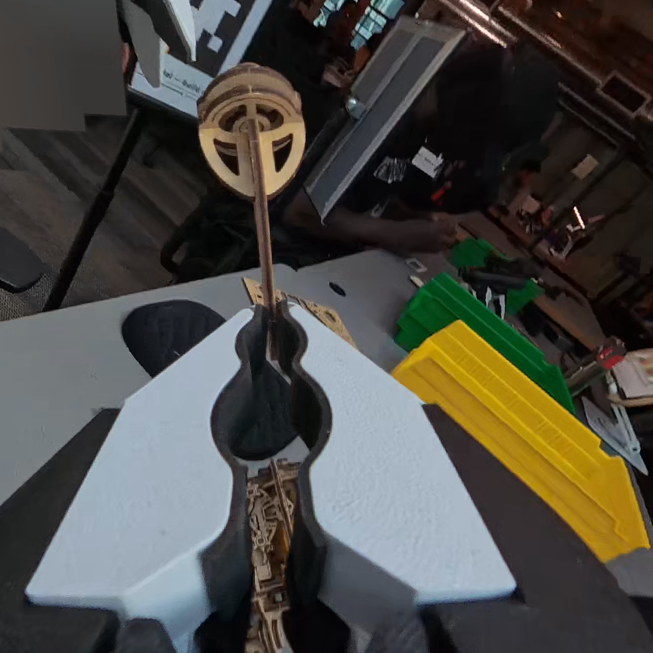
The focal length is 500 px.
What's the camera's distance to point 481,420? (in millimeters) Just the number. 551
Give the depth of point 184,263 relative to the camera. (in millimeters) Just the number. 1412
Give me the depth of point 178,71. (in millimeters) Just the number. 813
How far away from the viewer does point 526,521 sit? (in millimeters) Just the number. 75
What's the z-distance of point 34,591 from the camera? (in millimeters) Just the number. 59
